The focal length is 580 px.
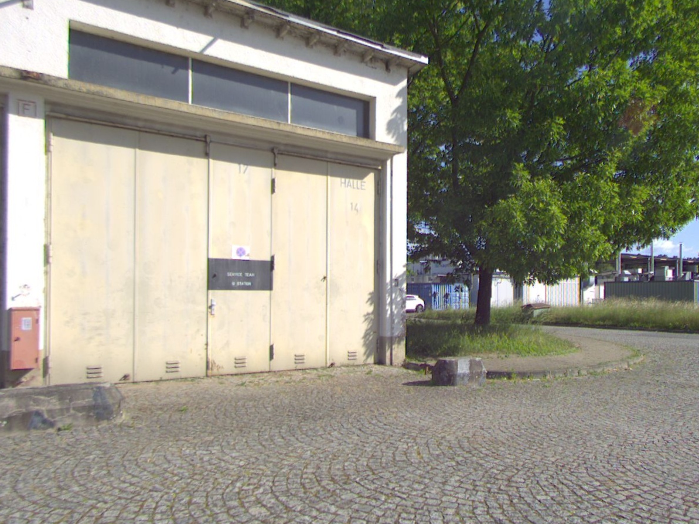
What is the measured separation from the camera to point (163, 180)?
878 centimetres

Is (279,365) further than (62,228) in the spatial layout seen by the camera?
Yes

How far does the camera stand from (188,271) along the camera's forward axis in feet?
29.3

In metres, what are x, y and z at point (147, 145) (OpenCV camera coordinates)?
(-2.94, -1.63, 8.69)

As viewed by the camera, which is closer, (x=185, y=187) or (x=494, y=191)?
(x=185, y=187)

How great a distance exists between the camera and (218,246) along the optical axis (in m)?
9.22

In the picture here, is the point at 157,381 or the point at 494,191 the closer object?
the point at 157,381

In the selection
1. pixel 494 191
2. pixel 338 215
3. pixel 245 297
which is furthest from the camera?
pixel 494 191

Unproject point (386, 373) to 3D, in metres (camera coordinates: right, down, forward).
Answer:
(0.64, 1.81, 9.66)

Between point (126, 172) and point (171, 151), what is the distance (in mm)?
718

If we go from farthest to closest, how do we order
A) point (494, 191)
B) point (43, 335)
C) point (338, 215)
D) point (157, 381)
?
point (494, 191)
point (338, 215)
point (157, 381)
point (43, 335)

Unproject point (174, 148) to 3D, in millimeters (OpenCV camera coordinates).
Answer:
(-2613, -1631, 8909)

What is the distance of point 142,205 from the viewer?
8612 mm

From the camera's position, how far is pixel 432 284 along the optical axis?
52838 millimetres

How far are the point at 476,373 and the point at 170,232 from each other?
5.05 metres

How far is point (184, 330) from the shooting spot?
8.86 meters

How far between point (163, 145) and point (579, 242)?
8100mm

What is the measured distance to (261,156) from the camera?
965cm

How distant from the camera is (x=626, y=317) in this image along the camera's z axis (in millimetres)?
29838

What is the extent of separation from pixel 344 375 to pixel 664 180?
10.6 meters

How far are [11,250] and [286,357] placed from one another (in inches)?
168

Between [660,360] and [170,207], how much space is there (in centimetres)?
1121

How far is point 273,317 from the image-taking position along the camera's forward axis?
9696 mm
